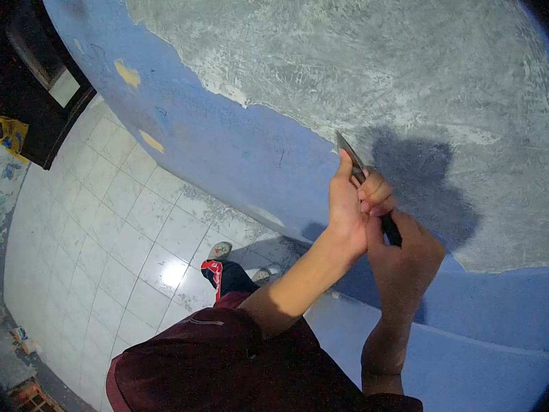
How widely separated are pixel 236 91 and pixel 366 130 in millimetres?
201

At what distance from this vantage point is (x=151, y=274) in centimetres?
126.4

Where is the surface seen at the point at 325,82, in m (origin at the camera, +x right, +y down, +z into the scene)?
(0.058, -0.140, 0.205)

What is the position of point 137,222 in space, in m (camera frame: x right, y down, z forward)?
(-1.013, 0.116, 1.327)

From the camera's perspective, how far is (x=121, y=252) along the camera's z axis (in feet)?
4.131

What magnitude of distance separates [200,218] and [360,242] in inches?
52.54

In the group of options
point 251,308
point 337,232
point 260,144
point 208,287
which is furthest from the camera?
point 208,287

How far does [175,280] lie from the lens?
128.7cm

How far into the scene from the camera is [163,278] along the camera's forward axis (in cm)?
127.0

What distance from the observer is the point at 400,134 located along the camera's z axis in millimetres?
214

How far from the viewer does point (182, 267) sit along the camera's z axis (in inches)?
52.00

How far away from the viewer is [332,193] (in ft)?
0.822

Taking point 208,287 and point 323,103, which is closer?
point 323,103

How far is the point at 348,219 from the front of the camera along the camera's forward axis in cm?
23.2

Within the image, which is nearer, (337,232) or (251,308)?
(337,232)

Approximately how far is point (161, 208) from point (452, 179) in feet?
5.203

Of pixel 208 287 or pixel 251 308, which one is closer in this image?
pixel 251 308

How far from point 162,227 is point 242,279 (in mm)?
922

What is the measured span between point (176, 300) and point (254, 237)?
728mm

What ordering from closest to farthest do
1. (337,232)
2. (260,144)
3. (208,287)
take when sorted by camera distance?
(337,232)
(260,144)
(208,287)

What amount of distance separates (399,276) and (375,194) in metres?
0.099

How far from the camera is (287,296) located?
11.26 inches

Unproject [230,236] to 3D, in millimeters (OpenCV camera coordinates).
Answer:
(-308, 214, 1438)
